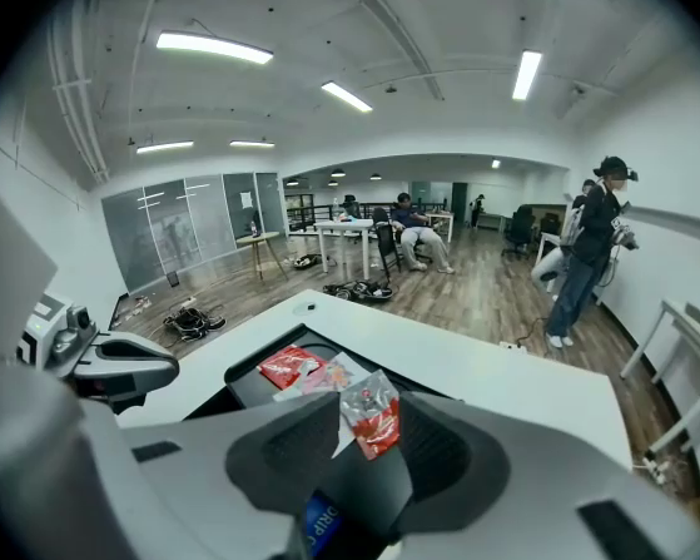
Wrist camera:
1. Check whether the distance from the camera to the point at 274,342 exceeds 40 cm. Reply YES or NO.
NO
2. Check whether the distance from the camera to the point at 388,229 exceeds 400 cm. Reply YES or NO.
NO
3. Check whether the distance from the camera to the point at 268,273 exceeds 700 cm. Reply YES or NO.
NO
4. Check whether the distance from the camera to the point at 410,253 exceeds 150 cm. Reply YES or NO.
YES
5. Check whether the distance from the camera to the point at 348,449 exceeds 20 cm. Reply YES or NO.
NO
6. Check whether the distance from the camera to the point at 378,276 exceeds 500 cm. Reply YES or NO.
NO
